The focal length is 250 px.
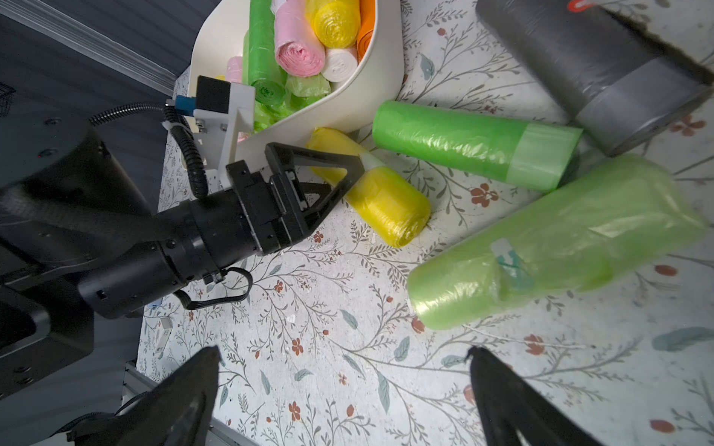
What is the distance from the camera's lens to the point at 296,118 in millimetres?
245

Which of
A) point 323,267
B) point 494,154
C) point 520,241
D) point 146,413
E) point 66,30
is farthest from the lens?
point 66,30

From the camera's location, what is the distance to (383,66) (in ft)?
0.723

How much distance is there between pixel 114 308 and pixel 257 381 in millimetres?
229

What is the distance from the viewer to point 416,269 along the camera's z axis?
0.196 meters

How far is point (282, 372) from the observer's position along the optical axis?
0.309 meters

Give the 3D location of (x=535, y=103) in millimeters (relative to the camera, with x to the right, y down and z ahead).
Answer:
(138, -87, 201)

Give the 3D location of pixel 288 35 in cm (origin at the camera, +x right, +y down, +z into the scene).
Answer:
(-6.9, -17.5, 24.8)

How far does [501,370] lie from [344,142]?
0.212 m

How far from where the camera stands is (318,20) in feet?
0.787

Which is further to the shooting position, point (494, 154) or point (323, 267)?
point (323, 267)

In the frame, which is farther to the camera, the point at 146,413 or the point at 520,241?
the point at 520,241

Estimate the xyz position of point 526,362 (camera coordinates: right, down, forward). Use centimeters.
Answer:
(11.7, 9.0, 18.2)

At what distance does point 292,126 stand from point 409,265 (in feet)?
0.571

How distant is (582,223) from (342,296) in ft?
0.677

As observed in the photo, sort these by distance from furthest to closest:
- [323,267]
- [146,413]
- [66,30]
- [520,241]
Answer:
1. [66,30]
2. [323,267]
3. [520,241]
4. [146,413]

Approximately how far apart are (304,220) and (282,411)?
0.253m

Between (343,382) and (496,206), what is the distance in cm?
21.2

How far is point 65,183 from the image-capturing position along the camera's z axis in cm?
10.5

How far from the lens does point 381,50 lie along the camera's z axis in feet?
0.690

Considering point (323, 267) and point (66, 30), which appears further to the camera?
point (66, 30)

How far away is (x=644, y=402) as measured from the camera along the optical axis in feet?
0.499

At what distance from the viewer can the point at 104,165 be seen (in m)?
0.118
